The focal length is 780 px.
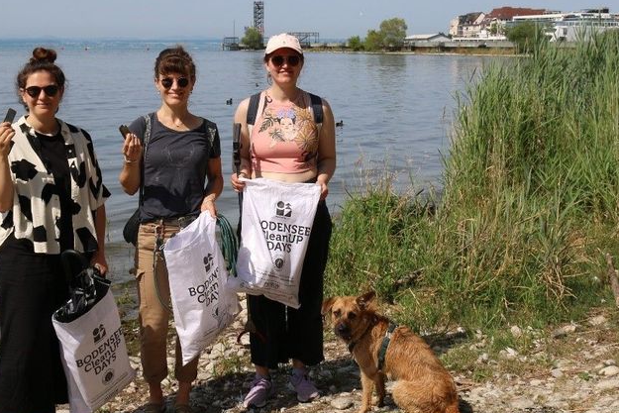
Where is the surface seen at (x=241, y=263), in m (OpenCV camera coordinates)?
(-0.41, 0.35, 4.76)

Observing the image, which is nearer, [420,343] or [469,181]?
[420,343]

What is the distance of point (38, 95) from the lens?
162 inches

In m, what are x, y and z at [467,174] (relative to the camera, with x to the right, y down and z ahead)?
(1.67, -0.34, 8.25)

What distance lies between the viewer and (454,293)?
6222mm

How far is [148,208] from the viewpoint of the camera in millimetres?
4535

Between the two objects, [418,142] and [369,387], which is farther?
[418,142]

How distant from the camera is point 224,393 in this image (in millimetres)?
5414

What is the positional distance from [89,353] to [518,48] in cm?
748

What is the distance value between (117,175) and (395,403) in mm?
12220

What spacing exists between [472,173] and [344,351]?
3006 millimetres

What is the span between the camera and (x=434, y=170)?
15.1 metres

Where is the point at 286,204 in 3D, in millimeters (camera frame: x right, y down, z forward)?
(-135, -13, 4657)

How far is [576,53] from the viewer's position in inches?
373

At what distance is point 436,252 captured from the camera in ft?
21.4

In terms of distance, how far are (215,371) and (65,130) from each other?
229 cm

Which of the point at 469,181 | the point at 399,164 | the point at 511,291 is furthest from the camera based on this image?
the point at 399,164

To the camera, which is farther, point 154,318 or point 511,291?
point 511,291

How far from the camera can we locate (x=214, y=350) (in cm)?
634

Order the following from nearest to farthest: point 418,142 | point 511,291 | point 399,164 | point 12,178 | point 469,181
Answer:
point 12,178
point 511,291
point 469,181
point 399,164
point 418,142

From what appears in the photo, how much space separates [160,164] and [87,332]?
3.29 feet

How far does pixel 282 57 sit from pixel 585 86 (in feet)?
18.9

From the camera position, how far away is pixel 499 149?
8236 millimetres
